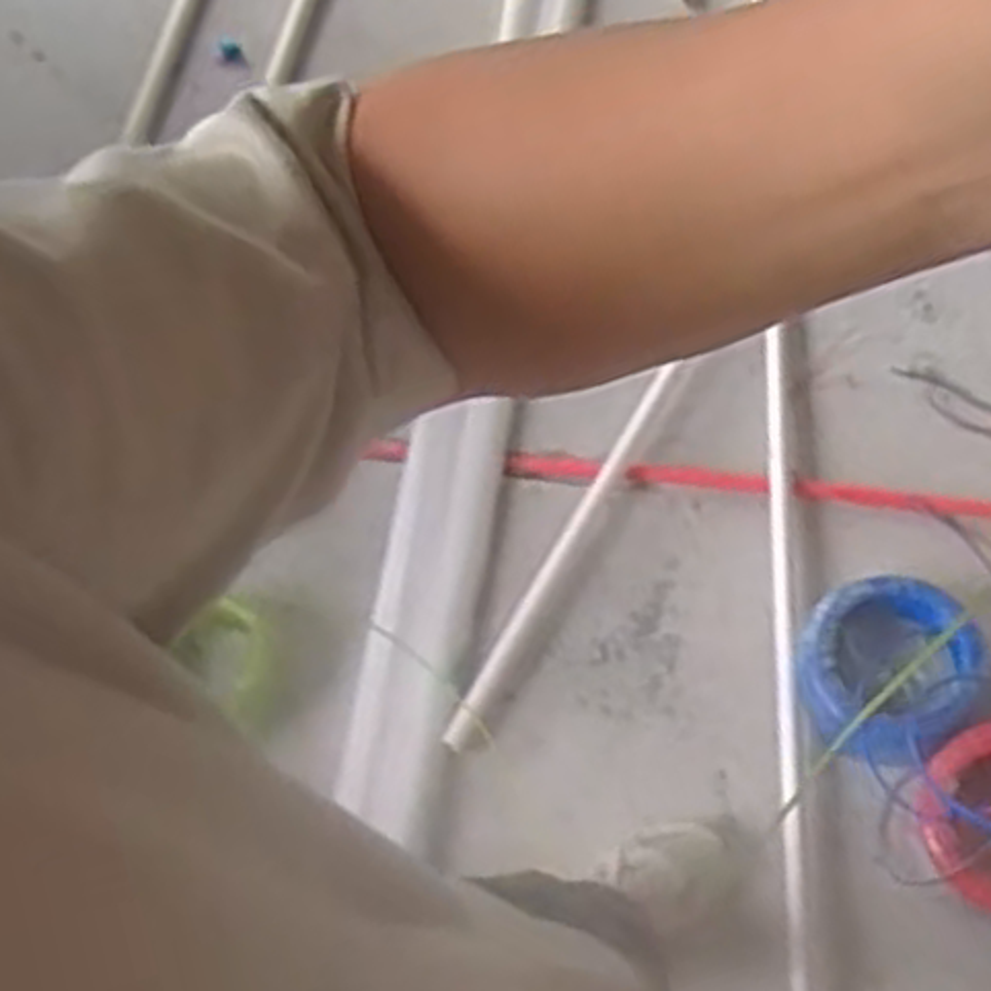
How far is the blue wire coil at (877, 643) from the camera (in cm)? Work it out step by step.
Edge pixels: (796, 671), (990, 671)
Actual span ≈ 22.2 cm
Span in the image = 990 - 796 = 194 px
Focal length ≈ 1400 px
Depth = focal length * actual span / span in the image = 1400 * 22.2 / 194 = 160.2 cm
